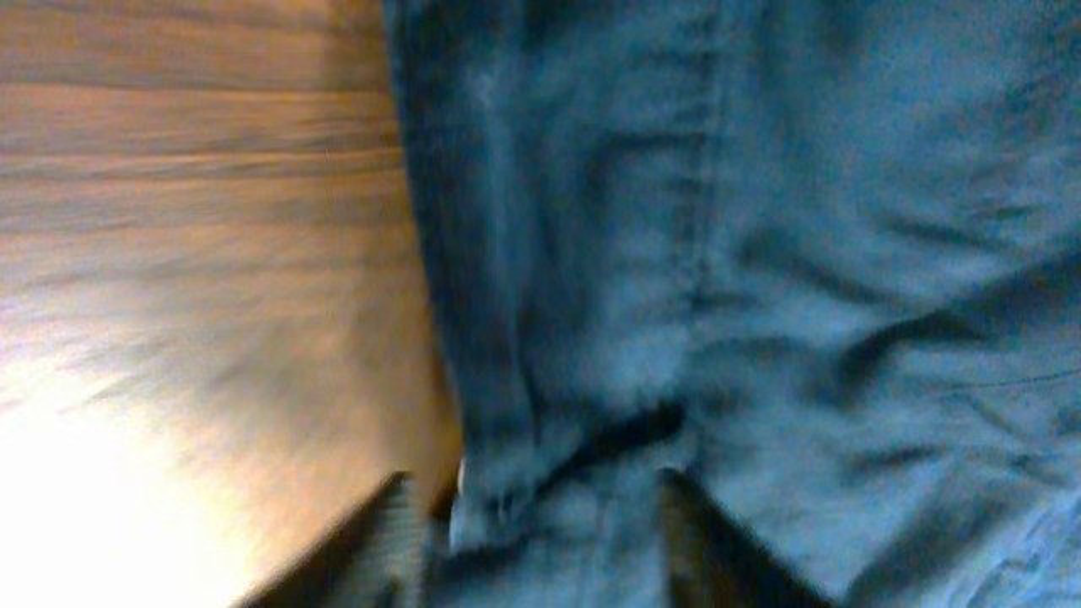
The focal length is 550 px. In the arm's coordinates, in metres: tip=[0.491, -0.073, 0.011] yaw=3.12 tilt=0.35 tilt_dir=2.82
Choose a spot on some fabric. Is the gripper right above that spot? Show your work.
Fabric: pixel (749, 186)
Spot straight below the gripper: (517, 451)
Gap right in the image ≈ 0.044 m
Gap up in the image ≈ 0.047 m
Image right, in the arm's axes = (cos(yaw), sin(yaw)) = (cos(3.12), sin(3.12)) = (-1.000, 0.022)
Image up, in the arm's axes = (-sin(yaw), cos(yaw)) = (-0.022, -1.000)
Move = gap right · image right + gap up · image up = 0.044 · (-1.000, 0.022) + 0.047 · (-0.022, -1.000) = (-0.045, -0.046) m
Target = tip + move = (0.491, -0.073) + (-0.045, -0.046) = (0.446, -0.119) m
Distance to move = √((-0.045)² + (-0.046)²) = 0.064 m
Lined up (within 0.02 m)? 0.064 ≥ 0.02, so no
